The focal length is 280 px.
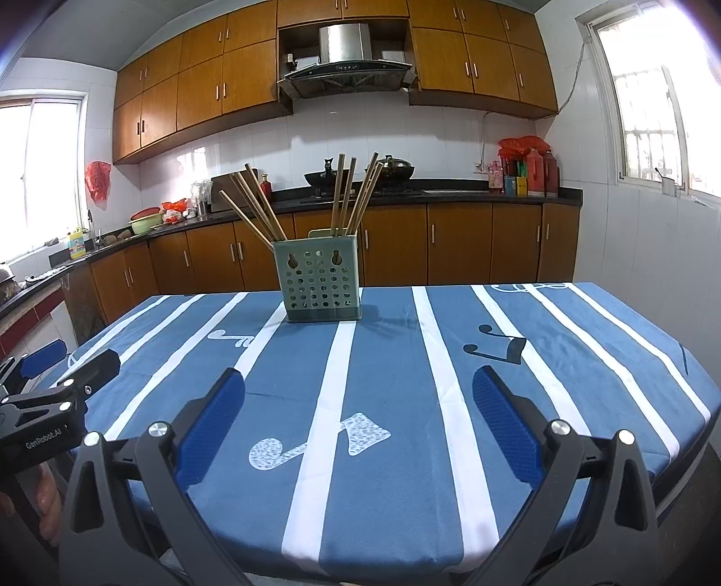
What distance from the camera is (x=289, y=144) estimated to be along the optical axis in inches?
72.17

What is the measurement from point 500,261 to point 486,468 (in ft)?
5.36

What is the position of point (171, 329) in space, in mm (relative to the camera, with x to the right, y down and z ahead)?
(-371, 70, 453)

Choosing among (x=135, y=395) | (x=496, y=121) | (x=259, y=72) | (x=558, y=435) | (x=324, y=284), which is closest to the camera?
(x=558, y=435)

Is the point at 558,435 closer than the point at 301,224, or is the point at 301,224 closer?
the point at 558,435

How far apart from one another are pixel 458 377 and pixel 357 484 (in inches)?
6.91

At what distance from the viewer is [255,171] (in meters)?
1.88

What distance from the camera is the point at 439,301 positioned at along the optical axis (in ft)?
1.66

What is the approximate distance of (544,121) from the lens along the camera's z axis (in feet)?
5.06

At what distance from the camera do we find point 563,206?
141.5 cm

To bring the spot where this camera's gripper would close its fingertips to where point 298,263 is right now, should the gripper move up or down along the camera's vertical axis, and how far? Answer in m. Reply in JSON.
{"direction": "up", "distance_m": 0.085}

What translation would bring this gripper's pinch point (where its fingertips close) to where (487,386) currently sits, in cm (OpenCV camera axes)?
(5.1, 0.1, -3.0)

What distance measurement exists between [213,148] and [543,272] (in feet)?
8.81

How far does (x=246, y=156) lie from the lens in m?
1.86

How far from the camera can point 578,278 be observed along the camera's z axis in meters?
1.54

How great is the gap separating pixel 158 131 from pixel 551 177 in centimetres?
295.5

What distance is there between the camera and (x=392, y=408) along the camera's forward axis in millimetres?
270

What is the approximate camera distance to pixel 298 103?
5.617 ft

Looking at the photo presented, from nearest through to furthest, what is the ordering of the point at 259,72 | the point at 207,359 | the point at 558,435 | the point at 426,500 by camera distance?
the point at 558,435
the point at 426,500
the point at 207,359
the point at 259,72

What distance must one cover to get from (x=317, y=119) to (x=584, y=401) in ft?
7.15

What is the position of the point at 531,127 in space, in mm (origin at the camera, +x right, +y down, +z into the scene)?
(1465, -1416, 1702)

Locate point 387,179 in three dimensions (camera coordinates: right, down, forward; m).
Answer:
(0.178, -0.722, 1.632)

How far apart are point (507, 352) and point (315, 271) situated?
310mm

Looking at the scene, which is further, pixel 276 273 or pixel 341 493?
pixel 276 273

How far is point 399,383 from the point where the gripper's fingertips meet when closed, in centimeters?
19.4

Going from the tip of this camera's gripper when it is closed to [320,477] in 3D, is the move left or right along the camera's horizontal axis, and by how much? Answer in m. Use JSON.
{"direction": "left", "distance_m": 0.034}

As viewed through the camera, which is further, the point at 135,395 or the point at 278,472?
the point at 135,395
